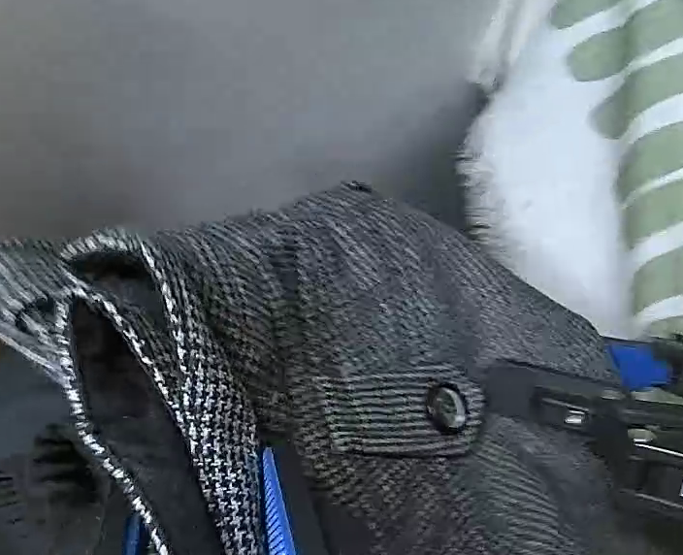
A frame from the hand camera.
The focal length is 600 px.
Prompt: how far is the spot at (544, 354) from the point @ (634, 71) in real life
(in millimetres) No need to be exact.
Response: roughly 294mm

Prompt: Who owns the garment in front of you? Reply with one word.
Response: Unknown

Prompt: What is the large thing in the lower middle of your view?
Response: It is a black-and-white woven garment, which looks like a jacket or coat.

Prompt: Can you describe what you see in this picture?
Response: A dark houndstooth-patterned garment with a buttoned tab lies in front of a blurry grey surface, with white and green patterned material at the upper right and black and blue gripper parts near the bottom and right edges.

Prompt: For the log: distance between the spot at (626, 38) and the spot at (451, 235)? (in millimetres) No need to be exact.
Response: roughly 282mm

